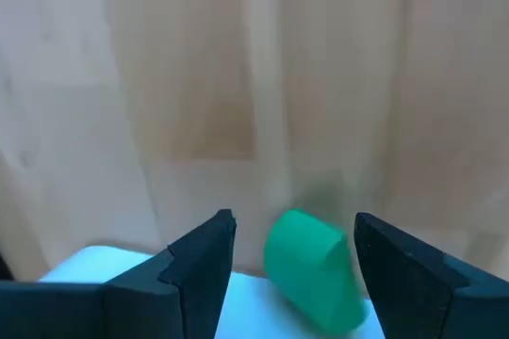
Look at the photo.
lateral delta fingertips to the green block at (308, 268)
right 0.004 m
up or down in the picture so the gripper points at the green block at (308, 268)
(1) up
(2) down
(2)
